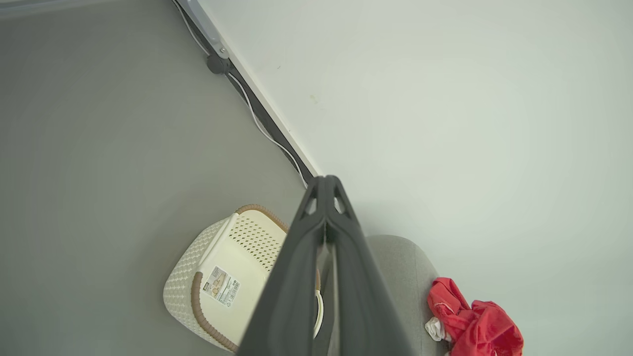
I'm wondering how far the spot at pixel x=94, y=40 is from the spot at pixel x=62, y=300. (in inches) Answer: ~16.7 in
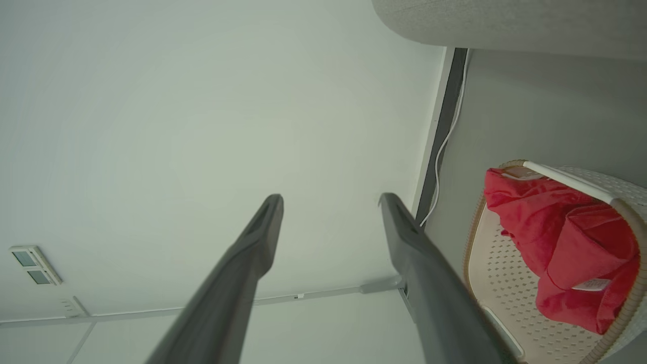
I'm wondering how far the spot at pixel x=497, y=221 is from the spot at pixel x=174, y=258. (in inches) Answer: ~33.1 in
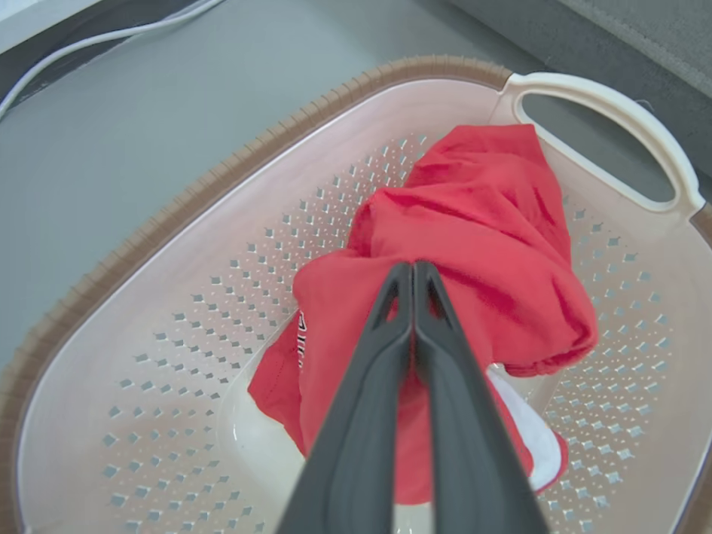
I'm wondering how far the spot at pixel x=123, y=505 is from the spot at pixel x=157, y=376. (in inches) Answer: ~2.2 in
